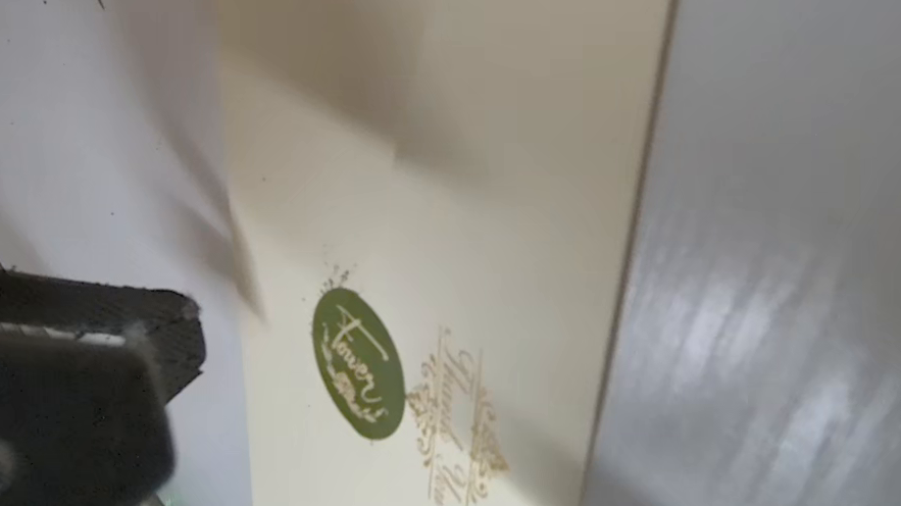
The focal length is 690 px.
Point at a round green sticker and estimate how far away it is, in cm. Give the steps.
Pixel: (360, 366)
Endpoints: (333, 288), (383, 438)
Span in the image = √((383 − 333)² + (438 − 288)²) = 158 px
Real span ≈ 3.1 cm
Distance = focal length × real span ÷ span in the image = 690 × 3.1 ÷ 158 = 13.5 cm
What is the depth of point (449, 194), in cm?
11.1
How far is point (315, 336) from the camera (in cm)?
15.4
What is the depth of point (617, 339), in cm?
9.4
